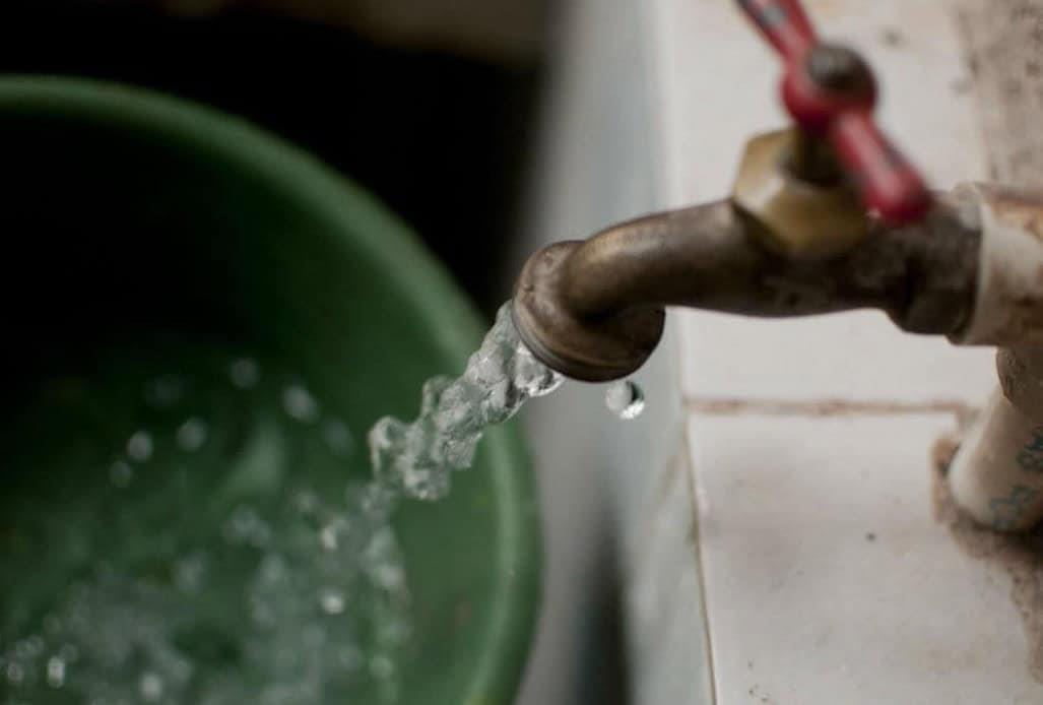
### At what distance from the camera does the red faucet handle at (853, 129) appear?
Looks like 12.9 inches.

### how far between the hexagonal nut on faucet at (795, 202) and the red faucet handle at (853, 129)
Just about 1.1 inches.

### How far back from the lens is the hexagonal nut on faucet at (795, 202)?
13.9 inches.

